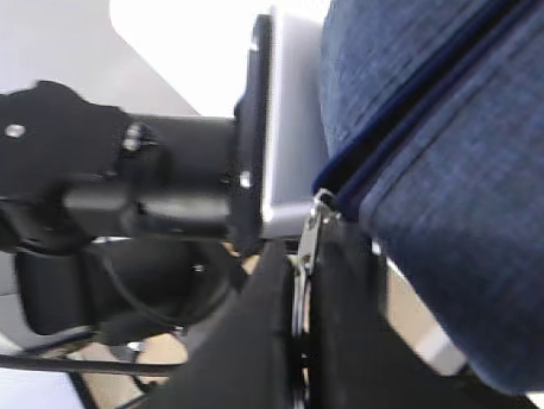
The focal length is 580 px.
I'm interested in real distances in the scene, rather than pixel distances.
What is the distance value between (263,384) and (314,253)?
0.040 meters

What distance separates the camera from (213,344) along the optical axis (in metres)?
0.083

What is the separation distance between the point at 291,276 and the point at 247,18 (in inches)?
15.94

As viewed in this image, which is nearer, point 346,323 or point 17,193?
point 346,323

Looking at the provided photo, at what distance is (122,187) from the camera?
0.742 feet

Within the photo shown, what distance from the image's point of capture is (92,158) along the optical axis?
0.229 metres

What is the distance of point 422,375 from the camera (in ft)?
0.243

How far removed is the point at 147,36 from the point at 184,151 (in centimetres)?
37.6

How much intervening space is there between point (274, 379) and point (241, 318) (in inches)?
0.65

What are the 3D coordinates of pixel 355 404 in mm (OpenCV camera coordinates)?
(9, 22, 68)

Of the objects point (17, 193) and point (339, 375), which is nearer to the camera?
point (339, 375)

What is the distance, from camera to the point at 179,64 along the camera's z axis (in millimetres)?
538

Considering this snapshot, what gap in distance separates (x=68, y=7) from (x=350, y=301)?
685mm

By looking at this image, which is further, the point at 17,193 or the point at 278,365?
the point at 17,193

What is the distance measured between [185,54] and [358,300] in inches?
18.63

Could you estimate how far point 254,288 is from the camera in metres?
0.097

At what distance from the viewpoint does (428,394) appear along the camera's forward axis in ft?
0.228

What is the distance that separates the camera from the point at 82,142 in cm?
23.3

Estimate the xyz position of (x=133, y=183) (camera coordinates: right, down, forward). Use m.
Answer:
(-0.053, -0.008, 0.227)

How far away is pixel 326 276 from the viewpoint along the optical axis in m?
0.100

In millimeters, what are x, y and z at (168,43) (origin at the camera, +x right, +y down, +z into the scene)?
(-98, -152, 547)
